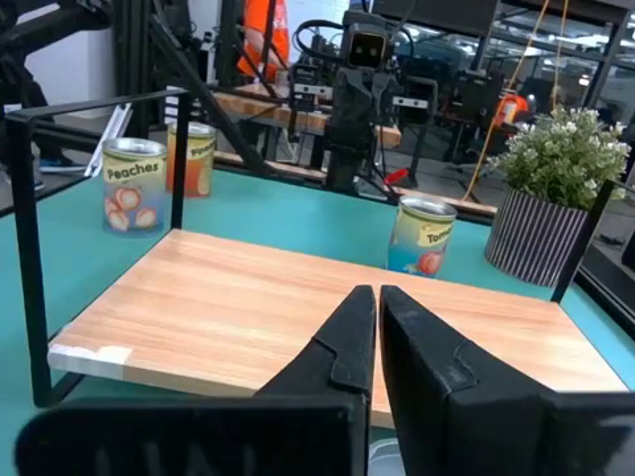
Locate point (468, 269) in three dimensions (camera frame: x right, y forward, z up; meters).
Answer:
(0.206, 0.577, -0.042)

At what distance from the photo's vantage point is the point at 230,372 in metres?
0.267

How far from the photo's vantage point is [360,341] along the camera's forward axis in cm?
7.5

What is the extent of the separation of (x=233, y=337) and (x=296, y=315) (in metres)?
0.056

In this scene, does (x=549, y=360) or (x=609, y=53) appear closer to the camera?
(x=549, y=360)

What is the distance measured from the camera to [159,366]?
0.262 metres

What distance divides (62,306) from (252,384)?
20.3 cm

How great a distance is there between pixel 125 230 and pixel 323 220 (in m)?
0.268

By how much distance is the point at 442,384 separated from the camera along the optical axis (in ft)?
0.202

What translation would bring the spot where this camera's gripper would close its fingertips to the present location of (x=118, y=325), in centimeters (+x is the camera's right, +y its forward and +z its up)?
(-14.6, 18.1, -3.9)

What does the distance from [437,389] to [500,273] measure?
1.895 feet

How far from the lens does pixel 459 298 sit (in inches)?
15.99

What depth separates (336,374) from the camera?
2.52 inches

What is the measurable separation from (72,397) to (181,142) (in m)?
0.226

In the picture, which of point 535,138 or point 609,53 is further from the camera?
point 609,53

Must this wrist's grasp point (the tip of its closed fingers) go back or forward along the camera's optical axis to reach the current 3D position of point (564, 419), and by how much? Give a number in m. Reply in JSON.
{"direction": "back", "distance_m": 0.073}

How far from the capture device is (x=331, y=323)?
83mm

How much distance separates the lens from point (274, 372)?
0.901ft

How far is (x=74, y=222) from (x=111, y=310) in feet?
0.823

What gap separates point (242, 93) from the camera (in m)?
1.931

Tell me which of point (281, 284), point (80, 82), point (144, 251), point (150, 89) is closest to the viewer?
point (281, 284)

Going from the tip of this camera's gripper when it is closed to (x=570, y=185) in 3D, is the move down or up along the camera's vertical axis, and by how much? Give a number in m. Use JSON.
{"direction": "up", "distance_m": 0.083}

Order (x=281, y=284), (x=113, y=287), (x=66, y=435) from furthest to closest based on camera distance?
1. (x=281, y=284)
2. (x=113, y=287)
3. (x=66, y=435)

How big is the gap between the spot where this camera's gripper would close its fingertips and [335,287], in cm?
27.7

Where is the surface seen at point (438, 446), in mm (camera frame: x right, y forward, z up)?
(18, 62, -31)

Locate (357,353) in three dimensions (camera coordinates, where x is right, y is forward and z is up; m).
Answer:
(0.007, 0.071, -0.019)

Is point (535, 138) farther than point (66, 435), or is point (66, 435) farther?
point (535, 138)
